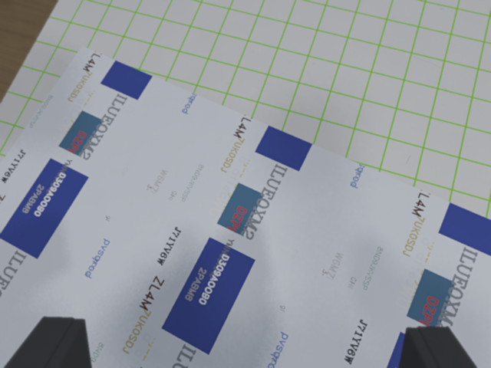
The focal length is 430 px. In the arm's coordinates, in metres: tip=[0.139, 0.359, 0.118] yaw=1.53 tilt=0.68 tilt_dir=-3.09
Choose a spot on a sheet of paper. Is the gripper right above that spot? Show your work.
Sheet of paper: pixel (221, 237)
Spot straight below the gripper: (259, 341)
Gap right in the image ≈ -0.018 m
Gap up in the image ≈ 0.044 m
Image right, in the arm's axes = (cos(yaw), sin(yaw)) = (cos(1.53), sin(1.53)) = (0.041, 0.999)
Image up, in the arm's axes = (-sin(yaw), cos(yaw)) = (-0.999, 0.041)
Move = gap right × image right + gap up × image up = -0.018 × (0.041, 0.999) + 0.044 × (-0.999, 0.041) = (-0.045, -0.016) m
Goal = tip + move = (0.139, 0.359) + (-0.045, -0.016) = (0.094, 0.343) m
Distance to move = √((-0.045)² + (-0.016)²) = 0.048 m
Lined up (within 0.02 m)? 0.048 ≥ 0.02, so no
